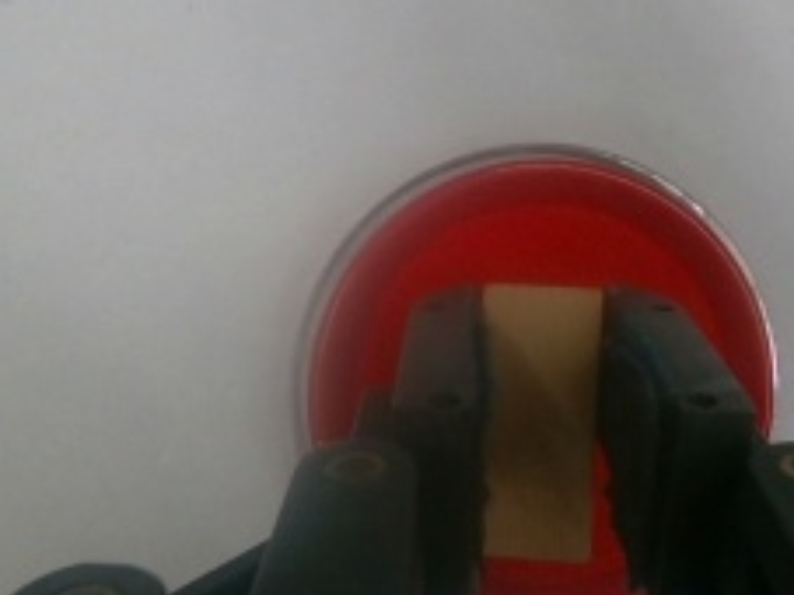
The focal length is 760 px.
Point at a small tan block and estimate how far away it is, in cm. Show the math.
Location: (543, 425)
Edge pixels: (543, 288), (543, 561)
Span in pixels = 561 - 288 = 273 px
Physical span ≈ 3.5 cm
Depth = focal length · physical span / span in pixels = 760 · 3.5 / 273 = 9.7 cm
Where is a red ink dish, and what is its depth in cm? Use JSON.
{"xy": [355, 285], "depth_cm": 11.8}
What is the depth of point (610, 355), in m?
0.09
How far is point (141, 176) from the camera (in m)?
0.12
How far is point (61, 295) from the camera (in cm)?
12.4
